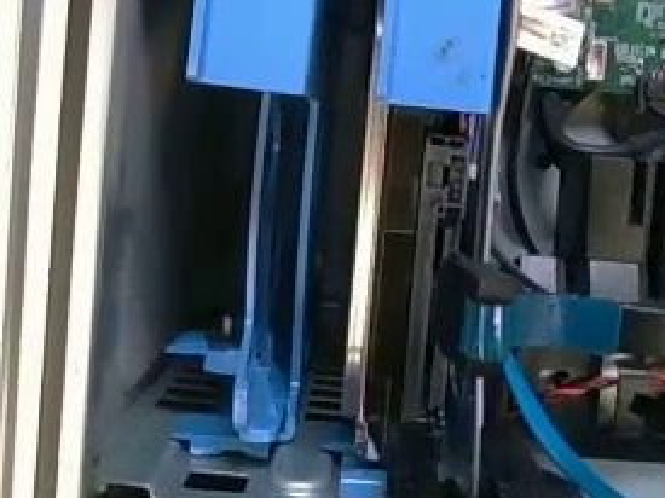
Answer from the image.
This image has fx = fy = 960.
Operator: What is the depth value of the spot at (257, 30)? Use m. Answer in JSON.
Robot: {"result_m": 0.169}
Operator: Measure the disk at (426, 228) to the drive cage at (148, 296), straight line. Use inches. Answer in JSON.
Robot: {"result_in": 2.9}
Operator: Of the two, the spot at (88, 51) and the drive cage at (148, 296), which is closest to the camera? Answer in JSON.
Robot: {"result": "spot at (88, 51)"}
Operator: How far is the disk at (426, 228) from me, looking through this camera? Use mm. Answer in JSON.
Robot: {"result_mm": 180}
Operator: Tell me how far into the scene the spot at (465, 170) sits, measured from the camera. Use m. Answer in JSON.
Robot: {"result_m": 0.177}
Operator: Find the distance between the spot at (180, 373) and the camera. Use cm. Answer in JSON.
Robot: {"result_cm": 21.8}
